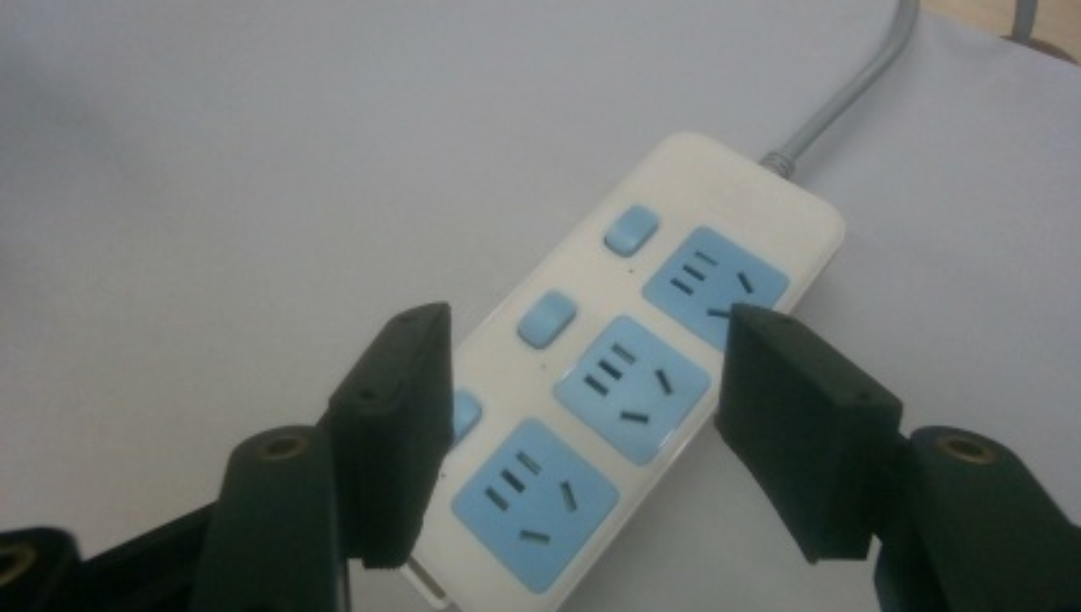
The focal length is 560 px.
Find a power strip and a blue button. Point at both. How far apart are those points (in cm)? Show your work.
Power strip: at (587, 365), depth: about 16.6 cm
Blue button: at (633, 230), depth: about 18.5 cm
Gap across the image: about 4.6 cm
Depth gap = 18.5 - 16.6 = 1.9 cm
Straight-line distance = sqrt(gap across the image^2 + depth gap^2) = sqrt(4.6^2 + 1.9^2) = 5.0 cm
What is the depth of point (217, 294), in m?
0.224
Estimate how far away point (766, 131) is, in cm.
23.9
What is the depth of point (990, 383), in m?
0.185
